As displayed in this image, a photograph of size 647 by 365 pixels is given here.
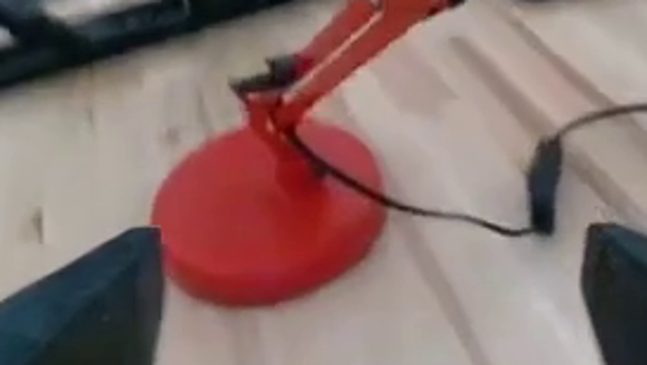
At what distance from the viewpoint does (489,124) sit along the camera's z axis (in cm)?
53.3

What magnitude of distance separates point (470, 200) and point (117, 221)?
24.0cm

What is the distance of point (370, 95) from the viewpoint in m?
0.585

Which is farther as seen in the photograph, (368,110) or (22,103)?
(22,103)

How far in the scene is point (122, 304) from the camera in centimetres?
8.7

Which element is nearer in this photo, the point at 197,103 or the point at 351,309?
the point at 351,309

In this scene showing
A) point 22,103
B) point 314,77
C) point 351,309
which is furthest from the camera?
point 22,103

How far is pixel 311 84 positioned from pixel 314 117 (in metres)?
0.216

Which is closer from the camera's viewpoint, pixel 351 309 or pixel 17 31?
pixel 351 309

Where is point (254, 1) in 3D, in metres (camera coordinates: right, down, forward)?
(-0.065, -0.172, 0.717)

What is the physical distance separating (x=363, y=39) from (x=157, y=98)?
0.370 m

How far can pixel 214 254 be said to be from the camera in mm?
451

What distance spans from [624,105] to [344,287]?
0.235 m

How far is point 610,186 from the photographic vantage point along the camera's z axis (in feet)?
1.517

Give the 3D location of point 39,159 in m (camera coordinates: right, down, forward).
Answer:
(-0.228, -0.019, 0.608)

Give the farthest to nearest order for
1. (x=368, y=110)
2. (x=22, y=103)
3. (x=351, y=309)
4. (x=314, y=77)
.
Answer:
(x=22, y=103) > (x=368, y=110) > (x=351, y=309) > (x=314, y=77)

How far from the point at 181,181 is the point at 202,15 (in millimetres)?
261

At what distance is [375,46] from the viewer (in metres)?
0.307

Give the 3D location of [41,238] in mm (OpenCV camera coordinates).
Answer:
(-197, 38, 533)

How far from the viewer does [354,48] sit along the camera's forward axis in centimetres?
31.8

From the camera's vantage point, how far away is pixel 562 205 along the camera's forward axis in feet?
1.500

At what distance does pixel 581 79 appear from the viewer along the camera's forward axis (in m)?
0.550
